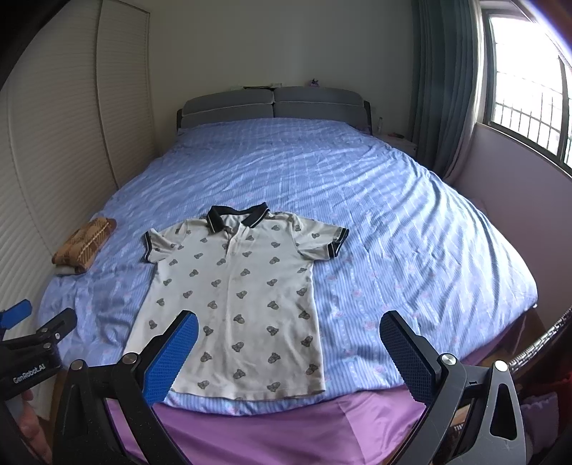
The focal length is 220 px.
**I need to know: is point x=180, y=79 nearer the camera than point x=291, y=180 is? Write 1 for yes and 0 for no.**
0

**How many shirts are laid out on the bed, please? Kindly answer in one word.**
One

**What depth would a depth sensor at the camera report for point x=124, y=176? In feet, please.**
Roughly 5.0 ft

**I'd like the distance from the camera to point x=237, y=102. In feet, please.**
Roughly 5.6 ft

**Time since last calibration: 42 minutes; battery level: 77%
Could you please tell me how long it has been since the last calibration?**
It has been 42 minutes since the last calibration.

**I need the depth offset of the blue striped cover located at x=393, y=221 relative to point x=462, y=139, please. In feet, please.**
Roughly -2.0 ft

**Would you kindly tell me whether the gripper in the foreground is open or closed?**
It is open.

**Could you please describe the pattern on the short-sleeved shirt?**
The shirt is pale with small dark motifs scattered across it.

